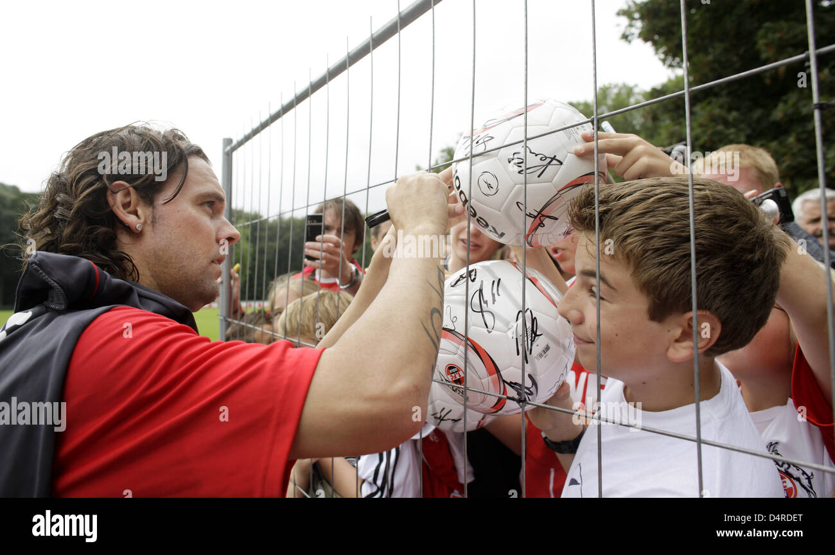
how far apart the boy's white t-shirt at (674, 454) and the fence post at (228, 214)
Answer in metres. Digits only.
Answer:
1.663
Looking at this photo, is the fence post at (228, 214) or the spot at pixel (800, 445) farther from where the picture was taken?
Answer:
fence post at (228, 214)
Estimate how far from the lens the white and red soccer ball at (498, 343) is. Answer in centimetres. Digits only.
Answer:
82.1
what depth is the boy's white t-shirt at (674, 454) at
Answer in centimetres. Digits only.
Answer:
74.7
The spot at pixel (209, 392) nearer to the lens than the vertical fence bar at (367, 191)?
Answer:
Yes.
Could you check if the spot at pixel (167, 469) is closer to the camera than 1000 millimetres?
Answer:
Yes.
